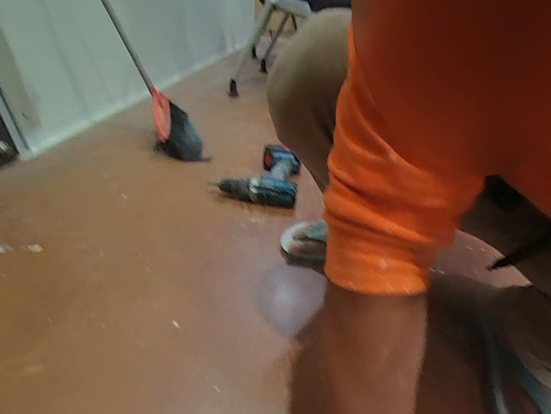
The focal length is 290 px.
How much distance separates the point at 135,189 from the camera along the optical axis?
2.471 feet

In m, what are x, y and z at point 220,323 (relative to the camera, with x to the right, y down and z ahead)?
(-0.088, 0.186, 0.467)

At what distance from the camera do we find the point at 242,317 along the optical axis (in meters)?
0.478

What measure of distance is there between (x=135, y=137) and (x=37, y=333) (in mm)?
719

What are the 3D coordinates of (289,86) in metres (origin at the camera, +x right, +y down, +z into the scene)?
(0.015, -0.131, 0.319)

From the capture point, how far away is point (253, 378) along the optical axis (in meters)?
0.400

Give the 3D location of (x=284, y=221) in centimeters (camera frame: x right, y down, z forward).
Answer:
(2.0, 3.4, 67.5)

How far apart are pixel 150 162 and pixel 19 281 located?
1.545 feet

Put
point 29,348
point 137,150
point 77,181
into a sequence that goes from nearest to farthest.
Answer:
1. point 29,348
2. point 77,181
3. point 137,150

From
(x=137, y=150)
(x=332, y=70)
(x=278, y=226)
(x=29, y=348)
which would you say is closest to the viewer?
(x=332, y=70)

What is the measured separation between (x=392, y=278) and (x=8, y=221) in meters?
0.753

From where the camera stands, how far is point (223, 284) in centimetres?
53.4

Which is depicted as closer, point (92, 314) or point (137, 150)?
point (92, 314)

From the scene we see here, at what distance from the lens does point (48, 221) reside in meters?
0.597

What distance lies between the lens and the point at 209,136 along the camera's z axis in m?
1.002

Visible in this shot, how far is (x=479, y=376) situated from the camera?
395mm

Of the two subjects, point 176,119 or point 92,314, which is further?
point 176,119

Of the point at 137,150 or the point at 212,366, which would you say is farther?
the point at 137,150

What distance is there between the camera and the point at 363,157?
0.603ft

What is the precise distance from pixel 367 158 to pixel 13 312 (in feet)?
1.844

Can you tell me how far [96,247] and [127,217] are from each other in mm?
108

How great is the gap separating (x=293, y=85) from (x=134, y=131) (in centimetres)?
88.1

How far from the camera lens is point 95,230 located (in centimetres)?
57.6
